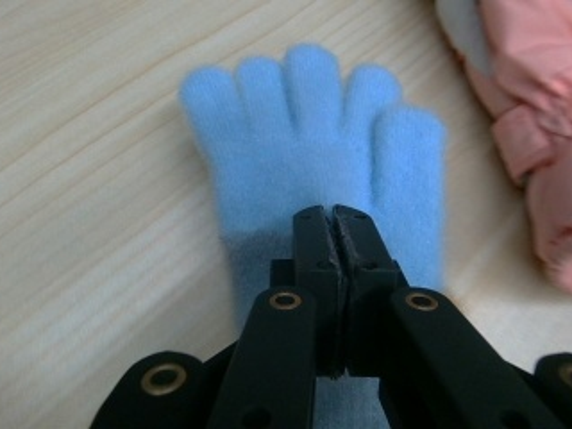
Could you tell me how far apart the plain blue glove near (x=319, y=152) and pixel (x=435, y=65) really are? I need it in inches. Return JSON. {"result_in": 3.2}
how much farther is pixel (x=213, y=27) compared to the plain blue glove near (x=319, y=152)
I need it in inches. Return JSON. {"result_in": 1.7}
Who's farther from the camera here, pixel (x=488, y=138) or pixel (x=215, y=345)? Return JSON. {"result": "pixel (x=488, y=138)"}
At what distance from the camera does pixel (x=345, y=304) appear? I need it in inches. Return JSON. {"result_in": 3.2}
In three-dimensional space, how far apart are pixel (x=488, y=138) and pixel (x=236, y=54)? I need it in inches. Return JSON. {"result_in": 4.3}
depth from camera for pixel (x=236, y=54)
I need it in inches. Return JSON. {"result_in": 6.5}
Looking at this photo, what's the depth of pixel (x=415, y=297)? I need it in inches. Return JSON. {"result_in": 2.9}
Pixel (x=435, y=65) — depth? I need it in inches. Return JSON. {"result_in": 6.6}
